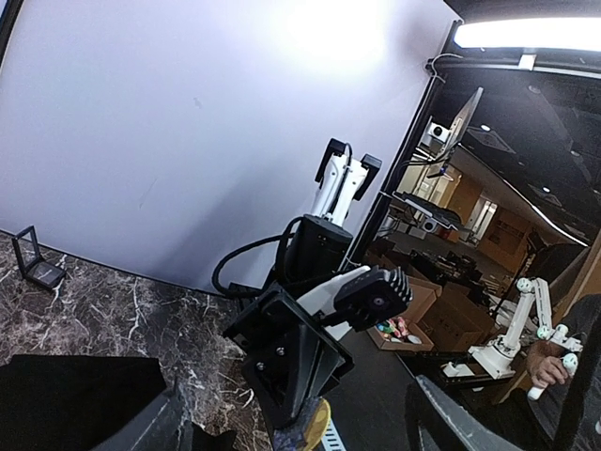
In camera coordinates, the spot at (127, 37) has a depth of 52.5 cm.
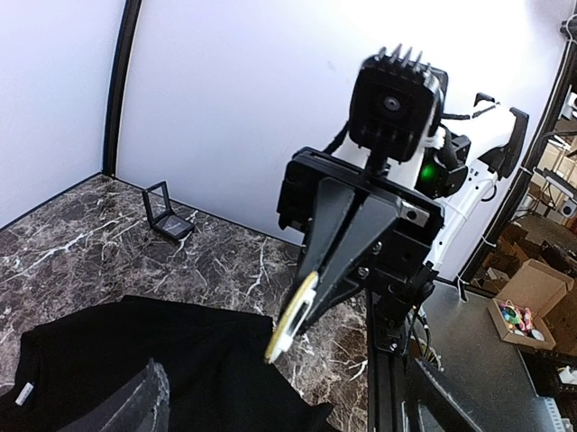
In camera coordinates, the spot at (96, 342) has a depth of 32.5 cm.
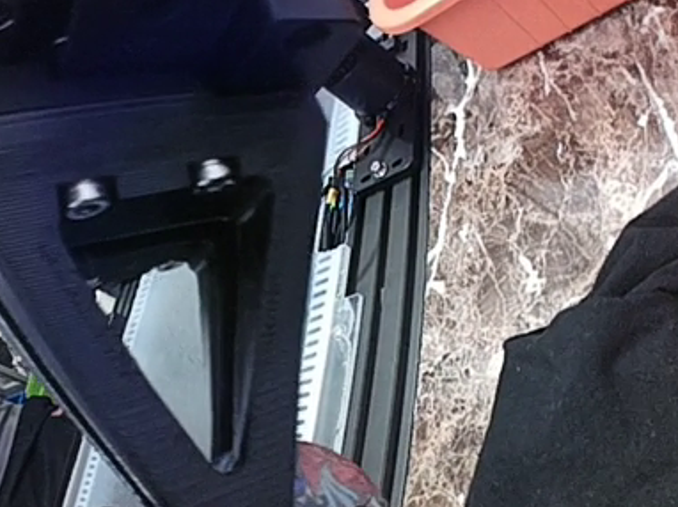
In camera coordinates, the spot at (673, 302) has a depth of 23.8 cm.
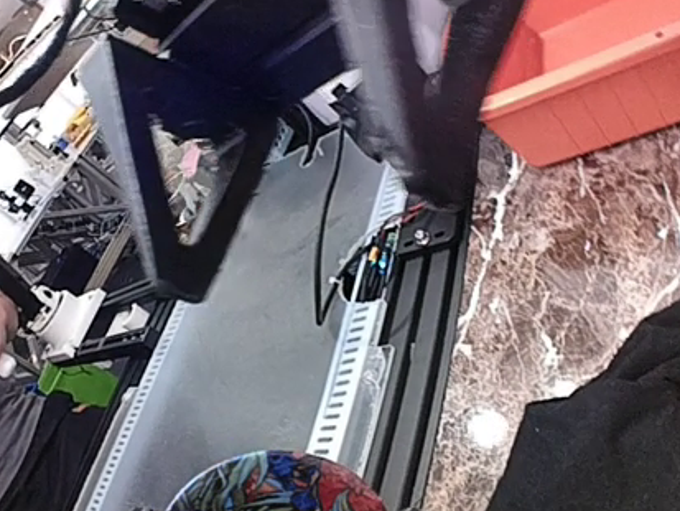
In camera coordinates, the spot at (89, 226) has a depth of 334.7 cm.
